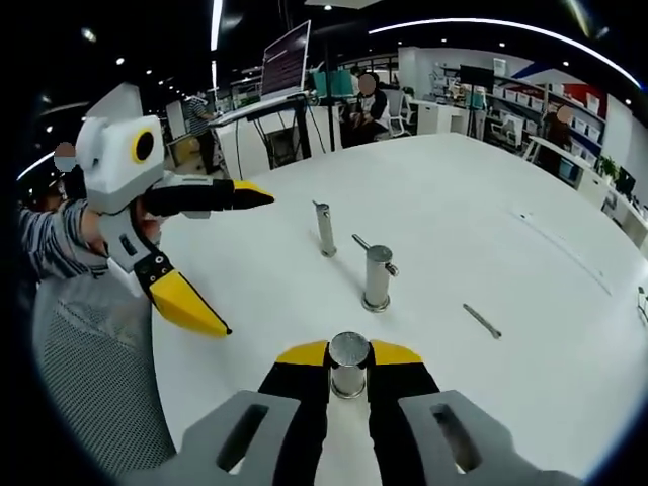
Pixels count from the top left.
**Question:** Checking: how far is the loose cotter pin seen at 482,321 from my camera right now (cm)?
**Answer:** 16.3

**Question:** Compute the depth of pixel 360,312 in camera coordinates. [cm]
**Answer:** 19.1

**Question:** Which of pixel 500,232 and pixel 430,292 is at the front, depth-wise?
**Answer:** pixel 430,292

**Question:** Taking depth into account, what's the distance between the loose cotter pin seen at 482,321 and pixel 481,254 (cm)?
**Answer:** 10.0

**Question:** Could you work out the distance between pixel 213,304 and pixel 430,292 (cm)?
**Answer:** 23.3

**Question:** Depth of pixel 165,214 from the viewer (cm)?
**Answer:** 14.9

